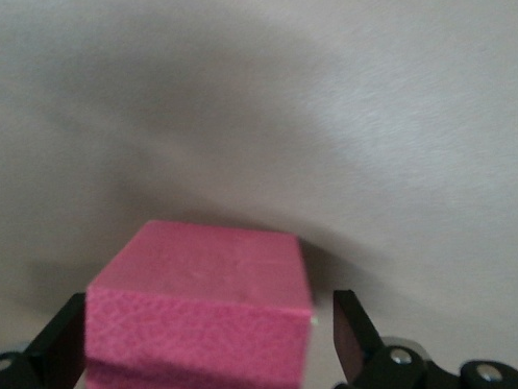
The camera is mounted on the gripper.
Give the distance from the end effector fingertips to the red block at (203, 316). 6.3 cm
